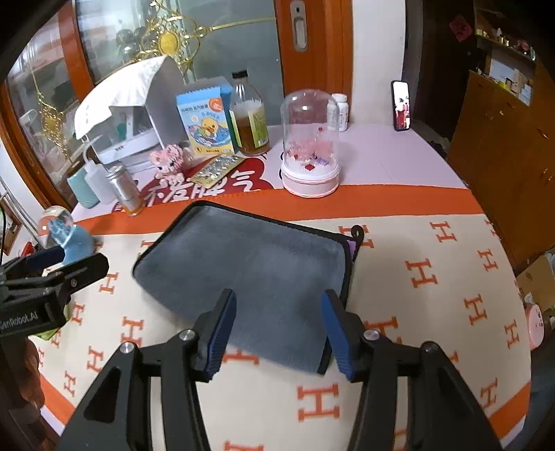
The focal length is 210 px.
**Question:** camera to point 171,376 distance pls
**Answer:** Somewhere near 5.3 cm.

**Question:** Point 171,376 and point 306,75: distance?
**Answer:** Roughly 63.8 cm.

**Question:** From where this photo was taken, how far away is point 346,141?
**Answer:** 47.2 cm.

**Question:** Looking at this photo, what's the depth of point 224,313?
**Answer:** The depth is 9.6 cm.

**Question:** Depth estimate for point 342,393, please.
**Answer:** Point 342,393 sits about 18.3 cm away.

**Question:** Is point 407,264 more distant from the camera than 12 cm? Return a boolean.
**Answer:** true

